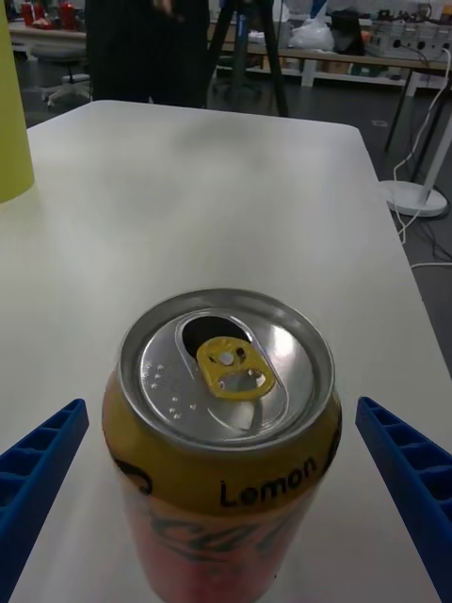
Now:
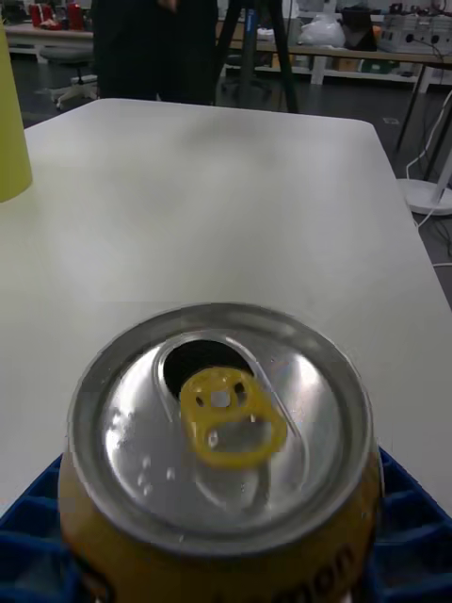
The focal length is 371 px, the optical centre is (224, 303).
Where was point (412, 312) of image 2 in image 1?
[389, 302]
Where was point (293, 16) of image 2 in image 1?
[283, 19]
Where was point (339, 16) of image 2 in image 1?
[329, 20]
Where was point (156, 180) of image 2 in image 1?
[154, 181]
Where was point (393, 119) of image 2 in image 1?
[381, 121]
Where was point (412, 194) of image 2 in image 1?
[400, 195]
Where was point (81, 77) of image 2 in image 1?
[72, 76]
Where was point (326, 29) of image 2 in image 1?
[316, 33]
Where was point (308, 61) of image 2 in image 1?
[298, 64]
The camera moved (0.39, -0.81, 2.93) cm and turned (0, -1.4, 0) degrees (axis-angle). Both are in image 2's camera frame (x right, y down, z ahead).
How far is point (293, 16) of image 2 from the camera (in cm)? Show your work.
Same point in image 1: (283, 19)
Lens distortion: small
Corrected for the turn = (283, 19) rotated by (0, 1.4, 0) degrees = (292, 18)
Disparity in y = 18 - 16 = 2 px, too small to triangulate
Estimated depth ~ 236.0 cm
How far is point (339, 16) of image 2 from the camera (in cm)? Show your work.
Same point in image 1: (329, 20)
Lens distortion: small
Corrected for the turn = (329, 20) rotated by (0, 1.4, 0) degrees = (339, 18)
Disparity in y = 18 - 16 = 2 px, too small to triangulate
Estimated depth ~ 225.5 cm
